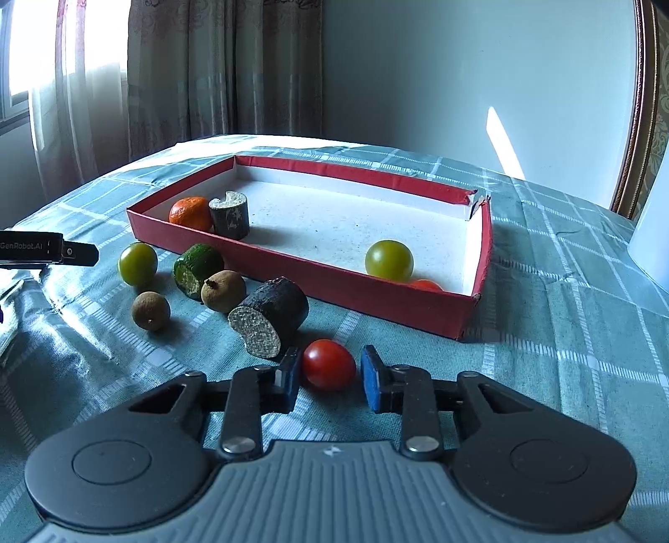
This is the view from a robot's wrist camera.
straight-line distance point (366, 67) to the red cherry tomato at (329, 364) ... 1.260 meters
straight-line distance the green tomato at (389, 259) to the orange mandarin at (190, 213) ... 0.175 meters
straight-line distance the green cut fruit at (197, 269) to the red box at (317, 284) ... 0.083 meters
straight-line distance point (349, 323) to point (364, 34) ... 1.265 meters
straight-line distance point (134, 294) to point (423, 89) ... 1.132 meters
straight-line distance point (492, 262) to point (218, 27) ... 1.035 meters
